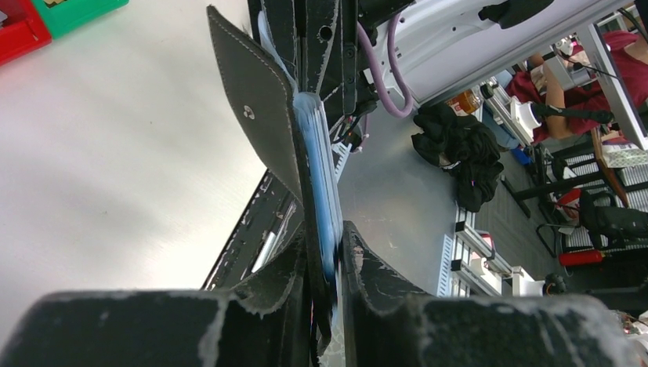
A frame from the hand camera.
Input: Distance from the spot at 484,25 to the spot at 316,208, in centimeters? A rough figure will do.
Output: roughly 45 cm
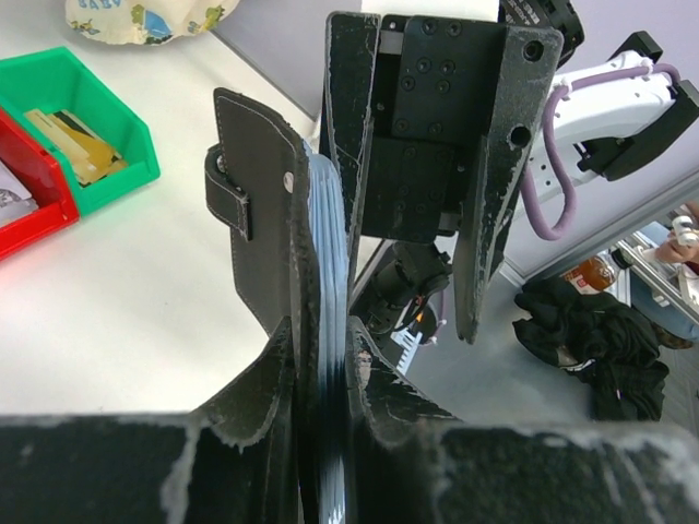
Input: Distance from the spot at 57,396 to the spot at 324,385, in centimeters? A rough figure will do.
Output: roughly 44 cm
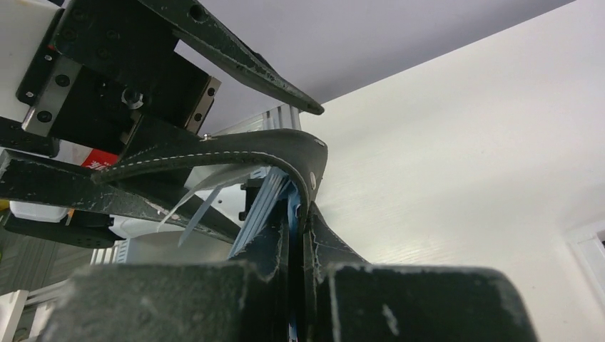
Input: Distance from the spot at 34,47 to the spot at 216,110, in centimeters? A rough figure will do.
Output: roughly 58 cm
